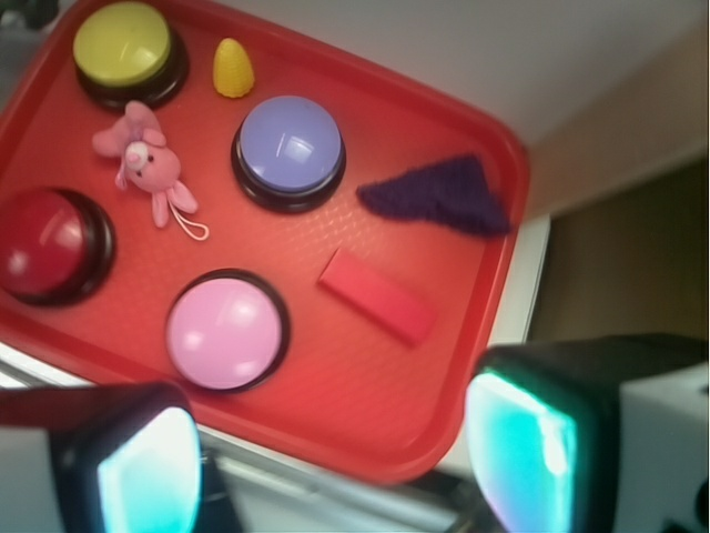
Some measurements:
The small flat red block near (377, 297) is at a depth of 0.28 metres.
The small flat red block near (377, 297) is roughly 0.03 metres across.
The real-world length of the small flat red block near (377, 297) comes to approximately 0.09 metres.
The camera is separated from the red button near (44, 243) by 0.22 metres.
